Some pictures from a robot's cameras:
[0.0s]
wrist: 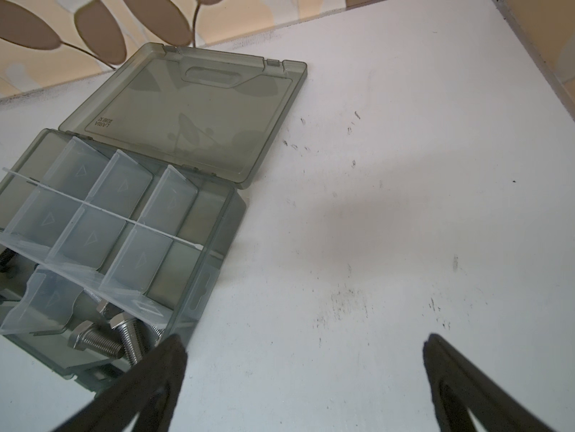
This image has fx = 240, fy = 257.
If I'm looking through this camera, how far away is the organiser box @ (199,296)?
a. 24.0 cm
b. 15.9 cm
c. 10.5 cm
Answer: a.
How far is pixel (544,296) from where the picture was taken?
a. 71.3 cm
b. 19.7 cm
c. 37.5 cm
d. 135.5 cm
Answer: b.
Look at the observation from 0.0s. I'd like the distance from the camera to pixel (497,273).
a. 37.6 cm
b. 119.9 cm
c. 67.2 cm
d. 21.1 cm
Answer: d.
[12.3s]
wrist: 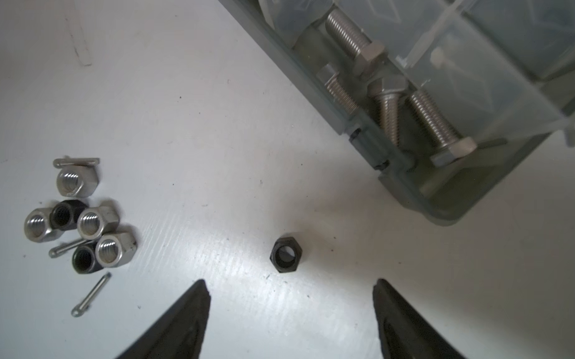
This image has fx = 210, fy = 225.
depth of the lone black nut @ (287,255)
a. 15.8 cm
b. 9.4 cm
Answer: a.
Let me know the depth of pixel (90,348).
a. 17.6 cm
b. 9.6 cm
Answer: a.
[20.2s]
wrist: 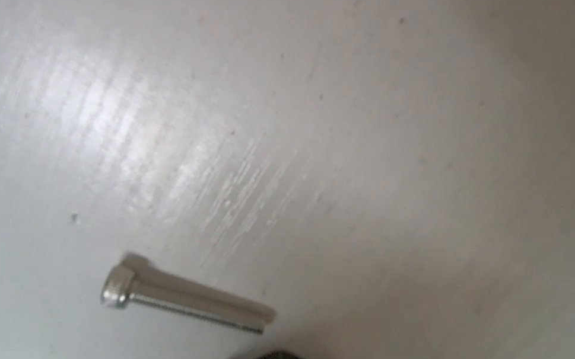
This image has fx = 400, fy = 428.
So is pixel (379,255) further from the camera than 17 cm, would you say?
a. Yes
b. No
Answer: b.
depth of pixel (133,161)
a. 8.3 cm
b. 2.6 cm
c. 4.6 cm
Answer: a.
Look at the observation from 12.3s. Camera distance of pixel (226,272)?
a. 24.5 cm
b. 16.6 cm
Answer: b.
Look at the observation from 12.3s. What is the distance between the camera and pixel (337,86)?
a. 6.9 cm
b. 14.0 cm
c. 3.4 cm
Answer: b.
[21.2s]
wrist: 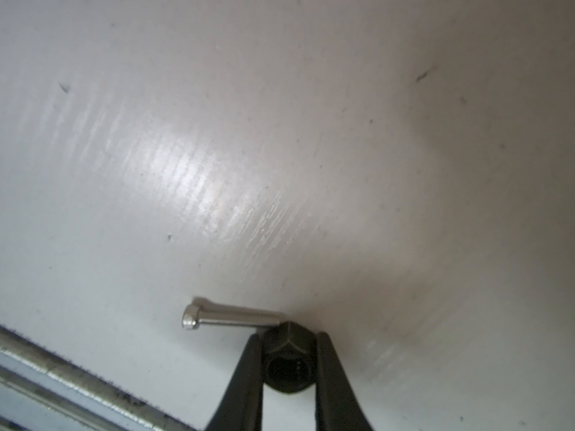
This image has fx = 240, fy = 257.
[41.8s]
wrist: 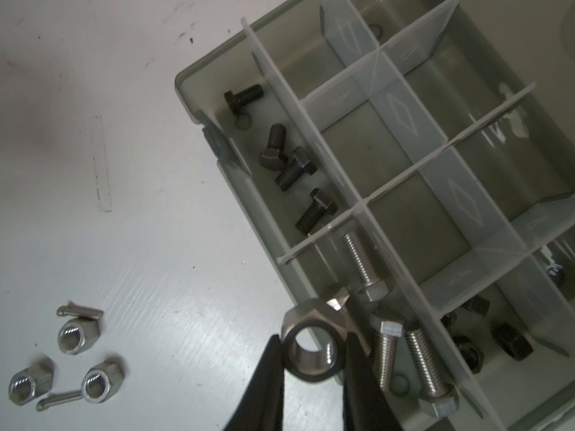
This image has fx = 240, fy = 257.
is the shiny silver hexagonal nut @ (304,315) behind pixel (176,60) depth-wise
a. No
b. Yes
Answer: a.
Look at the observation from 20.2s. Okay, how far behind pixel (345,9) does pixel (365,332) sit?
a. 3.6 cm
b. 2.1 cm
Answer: b.
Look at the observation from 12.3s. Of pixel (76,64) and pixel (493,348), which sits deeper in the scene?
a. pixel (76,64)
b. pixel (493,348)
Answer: a.
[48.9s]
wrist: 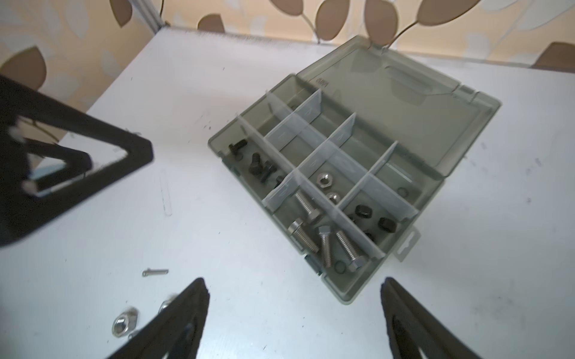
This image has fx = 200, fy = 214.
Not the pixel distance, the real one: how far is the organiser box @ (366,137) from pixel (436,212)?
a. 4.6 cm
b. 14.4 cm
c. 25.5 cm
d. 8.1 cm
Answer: b.
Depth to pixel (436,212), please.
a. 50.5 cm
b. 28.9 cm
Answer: b.
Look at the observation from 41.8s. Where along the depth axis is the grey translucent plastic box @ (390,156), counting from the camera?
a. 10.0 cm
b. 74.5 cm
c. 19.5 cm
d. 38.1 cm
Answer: c.
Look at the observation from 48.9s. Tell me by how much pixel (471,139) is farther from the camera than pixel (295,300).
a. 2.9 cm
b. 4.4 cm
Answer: b.
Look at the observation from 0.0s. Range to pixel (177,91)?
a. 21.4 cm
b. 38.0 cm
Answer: b.
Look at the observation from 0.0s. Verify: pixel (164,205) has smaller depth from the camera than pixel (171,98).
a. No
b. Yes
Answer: b.
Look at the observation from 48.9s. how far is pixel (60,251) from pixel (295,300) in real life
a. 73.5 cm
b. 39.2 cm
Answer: b.
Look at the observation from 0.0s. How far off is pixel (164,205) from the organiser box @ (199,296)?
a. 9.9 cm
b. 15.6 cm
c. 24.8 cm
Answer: a.
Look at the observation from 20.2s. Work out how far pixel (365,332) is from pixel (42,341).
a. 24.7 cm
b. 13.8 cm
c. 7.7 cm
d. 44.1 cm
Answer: c.
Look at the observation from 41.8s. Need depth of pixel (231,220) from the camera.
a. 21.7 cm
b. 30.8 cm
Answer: a.
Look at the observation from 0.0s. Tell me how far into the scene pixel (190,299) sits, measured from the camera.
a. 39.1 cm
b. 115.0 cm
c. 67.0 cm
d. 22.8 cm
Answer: d.
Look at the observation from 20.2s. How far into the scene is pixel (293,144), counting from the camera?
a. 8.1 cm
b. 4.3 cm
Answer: a.
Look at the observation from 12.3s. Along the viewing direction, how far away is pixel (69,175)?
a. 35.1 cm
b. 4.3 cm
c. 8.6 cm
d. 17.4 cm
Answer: d.
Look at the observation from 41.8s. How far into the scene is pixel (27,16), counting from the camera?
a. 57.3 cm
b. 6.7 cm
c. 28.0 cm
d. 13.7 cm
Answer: c.
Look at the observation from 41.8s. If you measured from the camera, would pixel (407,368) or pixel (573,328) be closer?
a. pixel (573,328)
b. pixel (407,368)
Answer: a.
